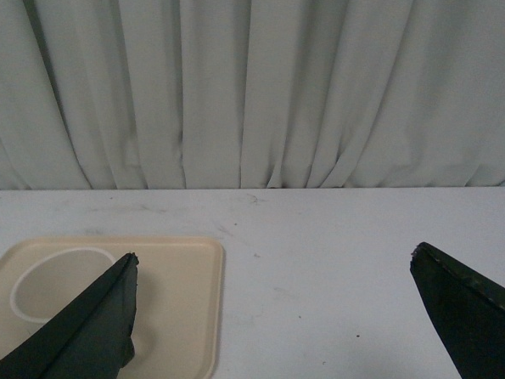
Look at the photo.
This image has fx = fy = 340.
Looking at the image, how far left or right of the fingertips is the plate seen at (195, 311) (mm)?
54 millimetres to the left, more or less.
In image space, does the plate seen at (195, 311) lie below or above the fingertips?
In the photo, the plate seen at (195, 311) is below the fingertips.
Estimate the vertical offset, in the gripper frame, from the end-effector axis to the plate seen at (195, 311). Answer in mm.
It's 265 millimetres down in the gripper's frame.
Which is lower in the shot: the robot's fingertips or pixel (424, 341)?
Pixel (424, 341) is lower in the shot.
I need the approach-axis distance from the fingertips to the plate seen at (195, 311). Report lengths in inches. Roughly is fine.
The plate seen at (195, 311): 8 inches.
